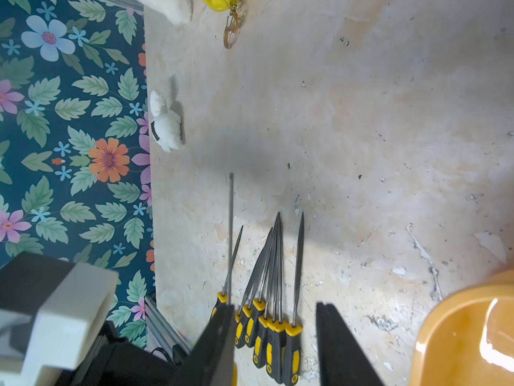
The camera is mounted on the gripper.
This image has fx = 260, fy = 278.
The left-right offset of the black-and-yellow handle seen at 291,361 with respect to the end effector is 0.023m to the right.
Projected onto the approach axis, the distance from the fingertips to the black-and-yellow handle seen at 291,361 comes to 0.099m.
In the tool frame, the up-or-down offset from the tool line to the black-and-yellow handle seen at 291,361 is 0.201m down.
